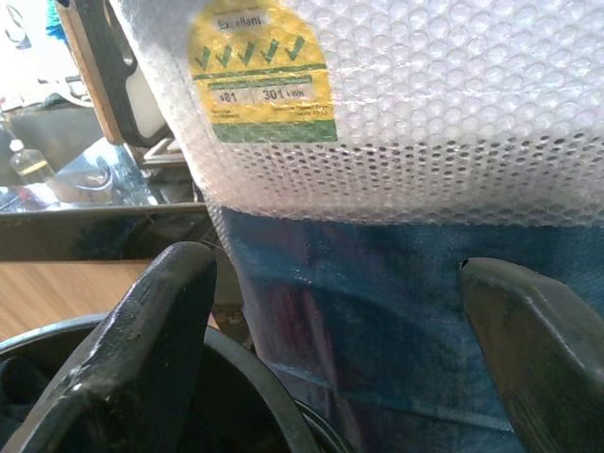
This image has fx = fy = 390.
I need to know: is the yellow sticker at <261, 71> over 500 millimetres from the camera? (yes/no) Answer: no
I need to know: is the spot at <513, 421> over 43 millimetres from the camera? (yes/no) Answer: yes
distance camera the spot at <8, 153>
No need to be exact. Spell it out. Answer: nine hundred sixty millimetres
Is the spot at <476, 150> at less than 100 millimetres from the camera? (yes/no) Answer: no
